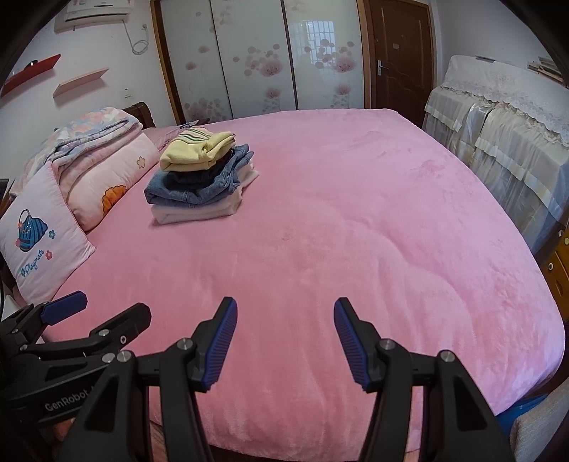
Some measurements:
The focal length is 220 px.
Compute the depth of pixel (263,297) in camera coordinates. I need it in inches. Number only. 13.5
In this image, is pixel (147,142) over 20 inches away from the camera? yes
Which of these two is further from the camera: pixel (420,123), pixel (441,124)? pixel (420,123)
